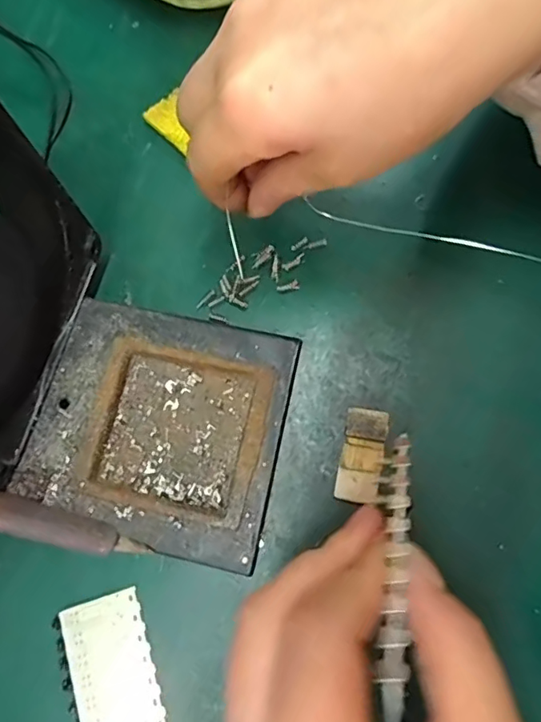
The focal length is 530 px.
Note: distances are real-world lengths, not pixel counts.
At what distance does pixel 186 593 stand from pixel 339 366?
0.118 meters

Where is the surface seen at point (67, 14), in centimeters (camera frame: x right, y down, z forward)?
(-11.7, -19.9, 30.6)

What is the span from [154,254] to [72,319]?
0.052 m

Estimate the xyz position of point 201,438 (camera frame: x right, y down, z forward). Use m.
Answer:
(-0.031, 0.034, 0.235)

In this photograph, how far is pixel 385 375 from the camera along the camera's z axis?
0.240 m

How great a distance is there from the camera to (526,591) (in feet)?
0.702

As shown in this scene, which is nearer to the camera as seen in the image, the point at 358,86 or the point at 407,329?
the point at 358,86

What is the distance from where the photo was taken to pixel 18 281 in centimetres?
20.1

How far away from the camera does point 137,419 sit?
23.9cm

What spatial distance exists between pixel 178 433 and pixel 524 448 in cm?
15.0

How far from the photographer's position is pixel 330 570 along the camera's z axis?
5.80 inches

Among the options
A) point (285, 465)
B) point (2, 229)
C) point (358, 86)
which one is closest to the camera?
point (358, 86)

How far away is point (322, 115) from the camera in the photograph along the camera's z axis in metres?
0.163

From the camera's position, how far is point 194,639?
0.219 metres

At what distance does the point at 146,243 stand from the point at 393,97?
0.486ft

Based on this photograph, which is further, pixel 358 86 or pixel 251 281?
pixel 251 281

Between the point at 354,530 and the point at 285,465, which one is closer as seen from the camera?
the point at 354,530

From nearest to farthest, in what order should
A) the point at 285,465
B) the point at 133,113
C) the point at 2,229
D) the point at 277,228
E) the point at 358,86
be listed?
the point at 358,86 → the point at 2,229 → the point at 285,465 → the point at 277,228 → the point at 133,113

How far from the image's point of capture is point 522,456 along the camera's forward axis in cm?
22.8

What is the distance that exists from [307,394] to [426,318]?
6.5 cm

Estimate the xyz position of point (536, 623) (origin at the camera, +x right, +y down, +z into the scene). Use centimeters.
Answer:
(10.5, 10.4, 20.9)

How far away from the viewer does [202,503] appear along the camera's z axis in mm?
226

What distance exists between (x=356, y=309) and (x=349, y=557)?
0.419 feet
